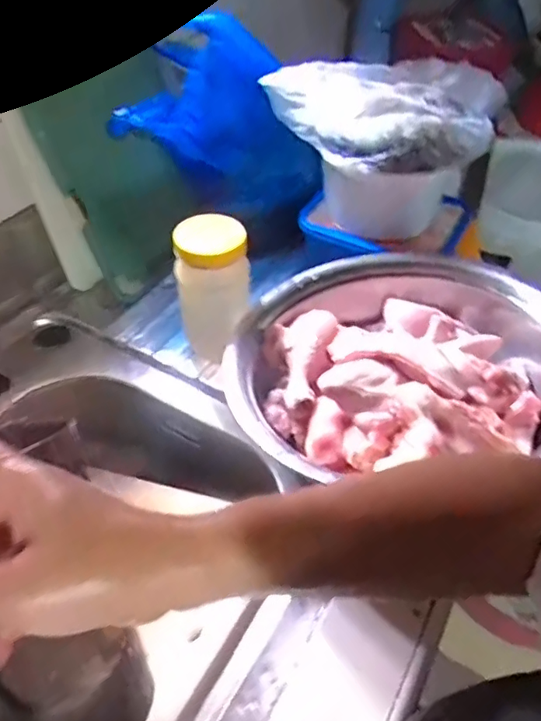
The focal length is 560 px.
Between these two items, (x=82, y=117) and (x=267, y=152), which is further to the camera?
(x=267, y=152)

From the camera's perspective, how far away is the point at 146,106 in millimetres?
637

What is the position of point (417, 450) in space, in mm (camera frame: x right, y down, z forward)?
(118, 72, 444)

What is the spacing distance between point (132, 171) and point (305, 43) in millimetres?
636

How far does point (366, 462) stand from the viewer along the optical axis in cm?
47.0

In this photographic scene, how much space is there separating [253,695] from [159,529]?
266mm

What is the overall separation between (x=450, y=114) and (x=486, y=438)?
1.239ft

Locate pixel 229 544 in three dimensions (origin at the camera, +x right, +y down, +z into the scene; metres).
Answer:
(-0.017, 0.074, 0.225)

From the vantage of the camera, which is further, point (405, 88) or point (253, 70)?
point (253, 70)

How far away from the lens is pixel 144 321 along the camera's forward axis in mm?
723

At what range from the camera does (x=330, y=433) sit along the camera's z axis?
0.492 m

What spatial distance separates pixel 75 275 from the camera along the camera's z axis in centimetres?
72.4

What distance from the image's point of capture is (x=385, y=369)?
1.642 feet

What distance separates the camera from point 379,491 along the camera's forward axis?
9.99 inches

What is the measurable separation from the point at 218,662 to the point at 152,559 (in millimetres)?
273

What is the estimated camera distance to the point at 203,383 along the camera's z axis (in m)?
0.639

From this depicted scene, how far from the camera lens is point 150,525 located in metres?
0.222

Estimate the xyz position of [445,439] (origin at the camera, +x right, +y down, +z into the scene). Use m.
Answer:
(0.137, 0.062, 0.436)

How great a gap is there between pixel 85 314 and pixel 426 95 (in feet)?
1.636

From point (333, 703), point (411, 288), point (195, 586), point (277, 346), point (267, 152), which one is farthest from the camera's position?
point (267, 152)

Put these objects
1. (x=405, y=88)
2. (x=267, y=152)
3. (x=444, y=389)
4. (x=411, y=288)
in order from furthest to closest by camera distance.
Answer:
(x=267, y=152), (x=411, y=288), (x=405, y=88), (x=444, y=389)

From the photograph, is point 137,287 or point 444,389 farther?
point 137,287

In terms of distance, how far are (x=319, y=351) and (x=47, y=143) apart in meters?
0.378
